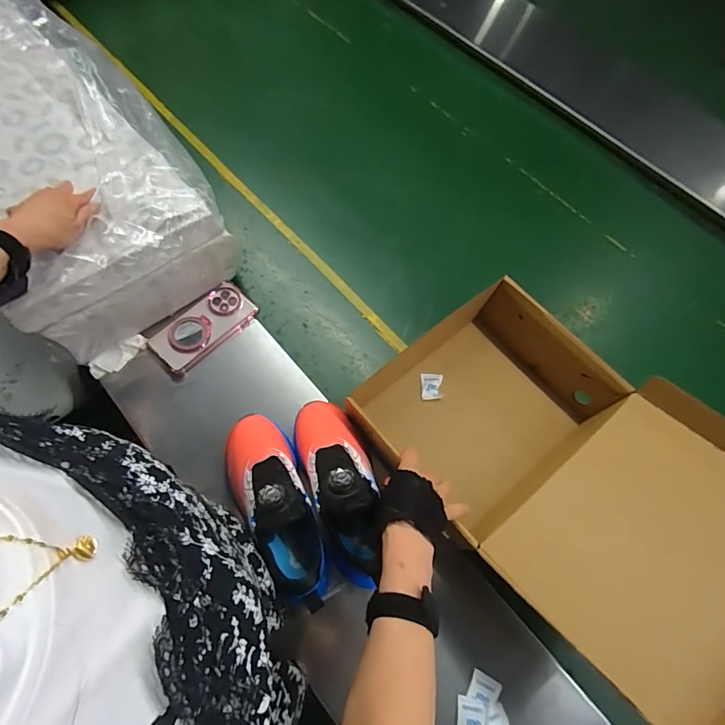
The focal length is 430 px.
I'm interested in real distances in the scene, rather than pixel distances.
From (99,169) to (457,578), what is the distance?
0.747m

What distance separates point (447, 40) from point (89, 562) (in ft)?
3.969

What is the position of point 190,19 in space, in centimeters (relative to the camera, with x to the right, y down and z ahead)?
(-43.5, -85.4, 110.1)

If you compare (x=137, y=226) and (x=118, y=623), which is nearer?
(x=118, y=623)

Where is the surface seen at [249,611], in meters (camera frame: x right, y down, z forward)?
(-0.071, 0.157, 0.258)

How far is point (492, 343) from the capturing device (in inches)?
27.71

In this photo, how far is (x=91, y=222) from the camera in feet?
1.829

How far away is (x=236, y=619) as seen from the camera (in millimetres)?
243

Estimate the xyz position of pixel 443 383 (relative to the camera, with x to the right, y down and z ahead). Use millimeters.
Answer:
(133, 38, 709)

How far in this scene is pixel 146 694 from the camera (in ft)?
0.583

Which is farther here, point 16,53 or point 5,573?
point 16,53

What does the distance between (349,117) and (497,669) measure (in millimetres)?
1045

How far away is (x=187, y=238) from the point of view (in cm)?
58.8

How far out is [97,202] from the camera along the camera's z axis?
0.581 metres

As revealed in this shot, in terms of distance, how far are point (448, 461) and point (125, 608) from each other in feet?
1.835

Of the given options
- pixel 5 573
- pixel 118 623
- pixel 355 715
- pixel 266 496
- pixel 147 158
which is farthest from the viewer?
pixel 147 158

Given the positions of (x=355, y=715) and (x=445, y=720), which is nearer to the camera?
(x=355, y=715)

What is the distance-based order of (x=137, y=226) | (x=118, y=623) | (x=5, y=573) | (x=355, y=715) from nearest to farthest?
(x=5, y=573) → (x=118, y=623) → (x=355, y=715) → (x=137, y=226)

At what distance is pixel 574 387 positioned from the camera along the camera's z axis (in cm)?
64.7

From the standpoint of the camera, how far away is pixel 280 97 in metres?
1.031

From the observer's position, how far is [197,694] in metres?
0.195

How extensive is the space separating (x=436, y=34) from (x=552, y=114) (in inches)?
13.27

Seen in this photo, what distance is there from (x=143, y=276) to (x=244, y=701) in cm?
51.8
